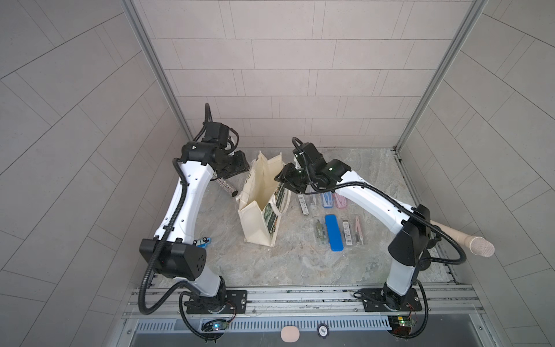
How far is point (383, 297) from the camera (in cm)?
73.2
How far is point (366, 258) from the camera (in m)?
0.835
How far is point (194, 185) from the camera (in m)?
0.461
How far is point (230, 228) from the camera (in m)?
0.906
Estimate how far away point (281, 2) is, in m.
0.733
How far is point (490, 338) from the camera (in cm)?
67.3
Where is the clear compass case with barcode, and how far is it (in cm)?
(347, 225), 90.3 cm
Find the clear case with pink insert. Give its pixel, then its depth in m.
(359, 235), 0.881 m
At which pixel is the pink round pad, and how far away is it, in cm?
(290, 334), 66.1 cm
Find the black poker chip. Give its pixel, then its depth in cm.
(323, 330), 68.3 cm
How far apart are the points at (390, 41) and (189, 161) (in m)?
0.850
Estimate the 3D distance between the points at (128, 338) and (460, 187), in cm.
126.8
